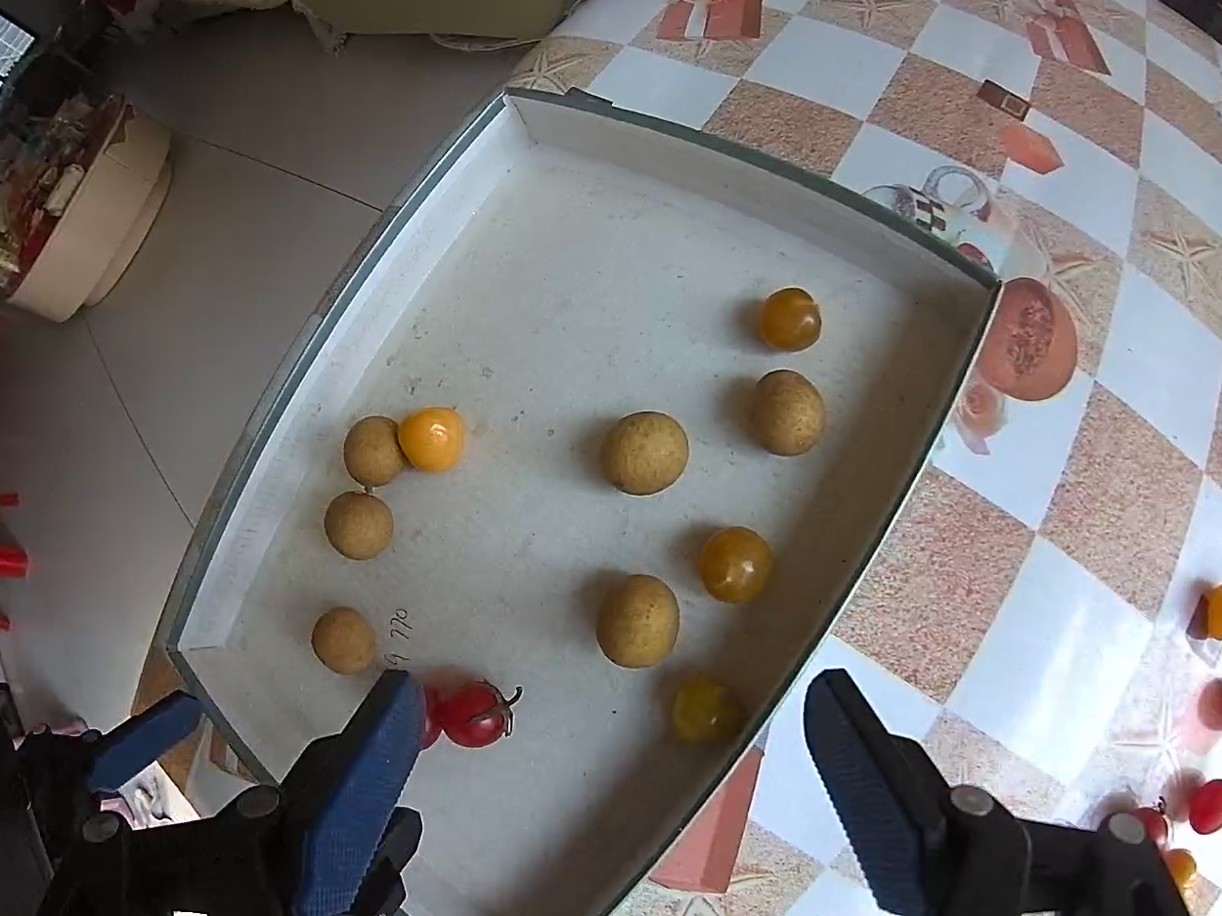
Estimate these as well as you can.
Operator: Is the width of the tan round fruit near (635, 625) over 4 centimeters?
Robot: No
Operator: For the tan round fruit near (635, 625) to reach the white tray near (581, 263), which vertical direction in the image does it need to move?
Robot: up
